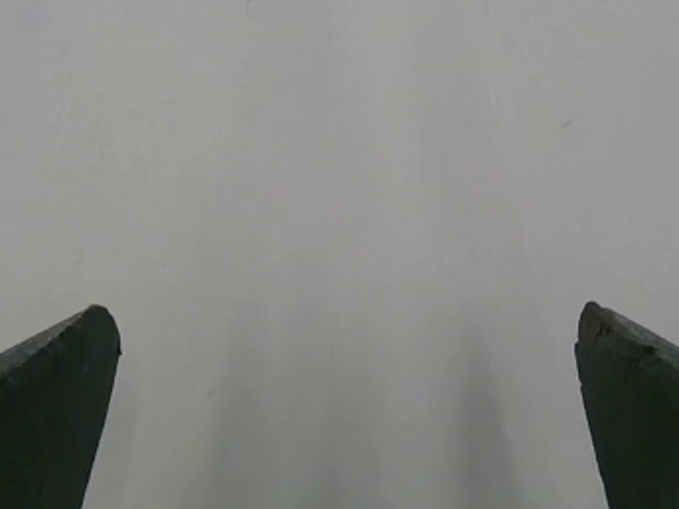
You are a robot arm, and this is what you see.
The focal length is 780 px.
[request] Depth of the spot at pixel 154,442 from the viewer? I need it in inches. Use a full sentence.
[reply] Seen from the camera, the spot at pixel 154,442 lies at a depth of 8.1 inches.
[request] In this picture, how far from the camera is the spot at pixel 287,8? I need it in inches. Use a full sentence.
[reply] The spot at pixel 287,8 lies at roughly 11.1 inches from the camera.
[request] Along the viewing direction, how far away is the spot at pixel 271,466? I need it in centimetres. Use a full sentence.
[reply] Relative to the camera, the spot at pixel 271,466 sits at a depth of 20.2 centimetres.
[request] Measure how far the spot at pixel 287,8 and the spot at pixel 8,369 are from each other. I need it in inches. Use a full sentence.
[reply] The direct distance between the spot at pixel 287,8 and the spot at pixel 8,369 works out to 8.0 inches.
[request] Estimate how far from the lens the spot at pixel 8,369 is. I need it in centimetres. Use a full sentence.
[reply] The spot at pixel 8,369 lies at roughly 11.0 centimetres from the camera.
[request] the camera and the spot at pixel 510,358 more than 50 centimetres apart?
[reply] No.
